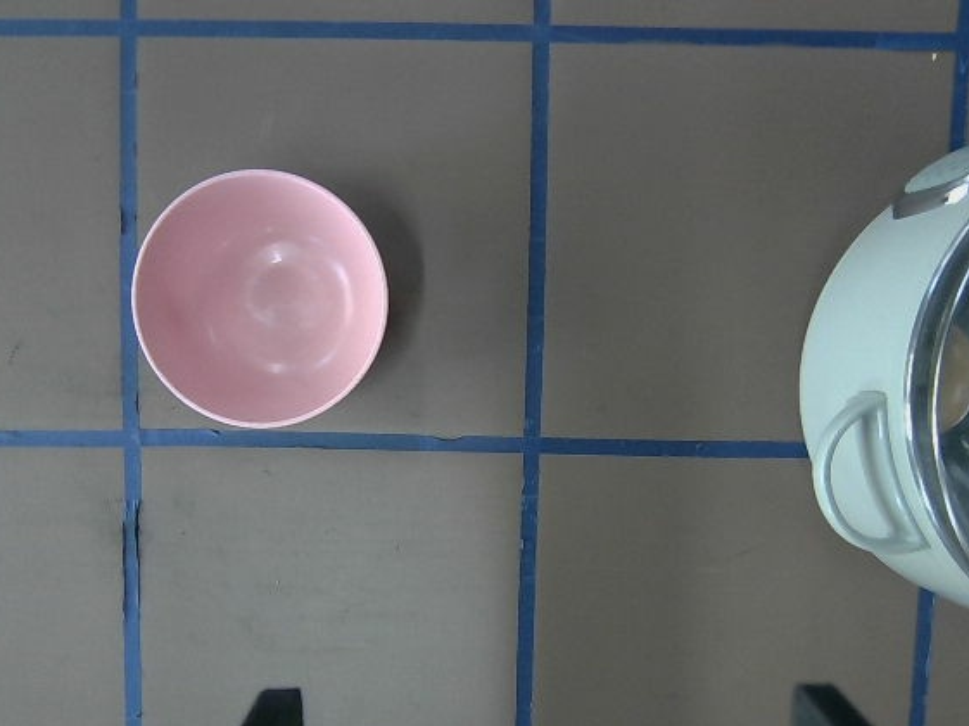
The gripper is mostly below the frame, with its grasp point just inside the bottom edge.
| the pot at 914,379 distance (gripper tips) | 268mm. |
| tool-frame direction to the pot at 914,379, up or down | Up. |
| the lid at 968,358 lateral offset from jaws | Right: 245mm. |
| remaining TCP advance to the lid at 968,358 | 267mm. |
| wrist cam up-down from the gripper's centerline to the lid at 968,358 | Up: 61mm. |
